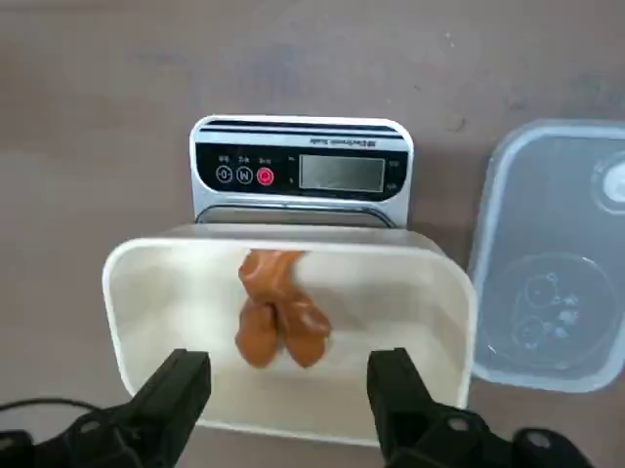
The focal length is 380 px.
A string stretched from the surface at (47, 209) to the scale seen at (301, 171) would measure 21.7 centimetres.
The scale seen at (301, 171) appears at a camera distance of 24.6 centimetres.
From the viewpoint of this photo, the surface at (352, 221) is 25.1 centimetres away.
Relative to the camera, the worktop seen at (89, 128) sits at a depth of 27.7 centimetres.
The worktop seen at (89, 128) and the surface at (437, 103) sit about 24.7 centimetres from each other.
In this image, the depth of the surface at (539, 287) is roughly 26.3 centimetres.
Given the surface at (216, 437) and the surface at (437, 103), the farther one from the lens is the surface at (216, 437).
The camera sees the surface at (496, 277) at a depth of 26.5 centimetres.
